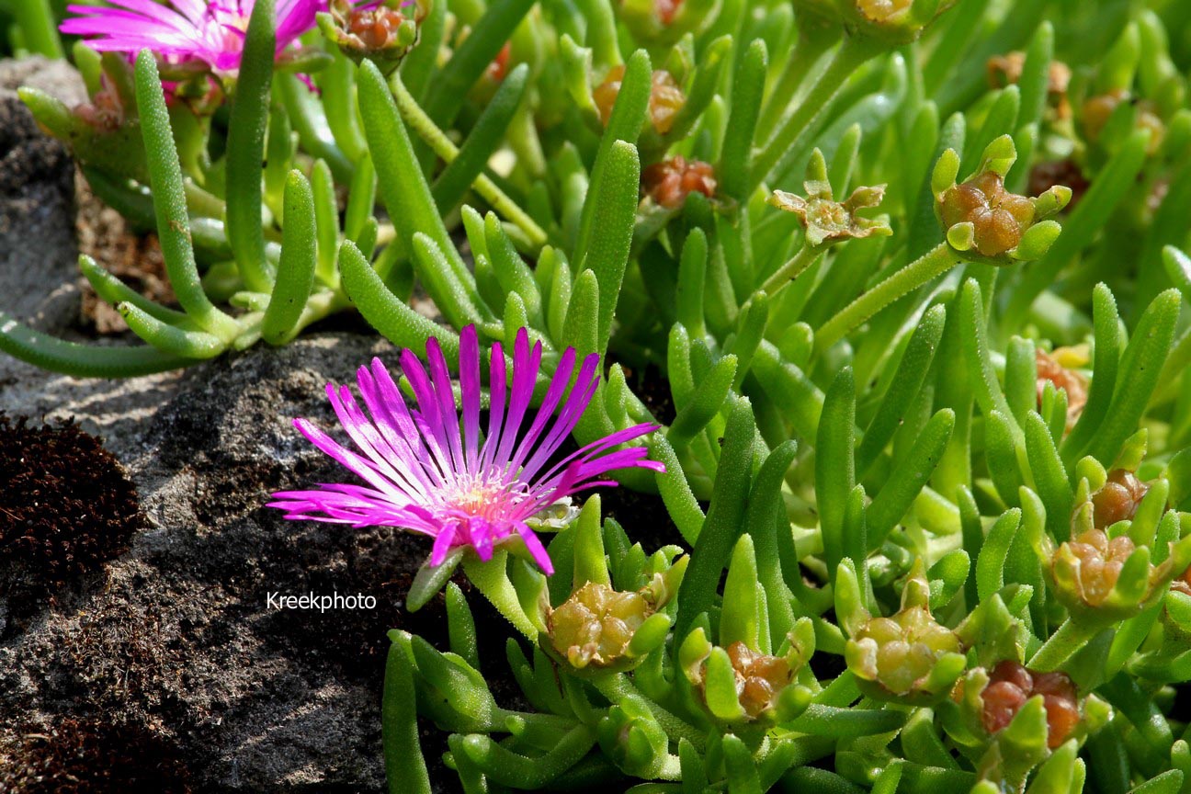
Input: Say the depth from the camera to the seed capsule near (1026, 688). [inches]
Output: approx. 8.0 inches
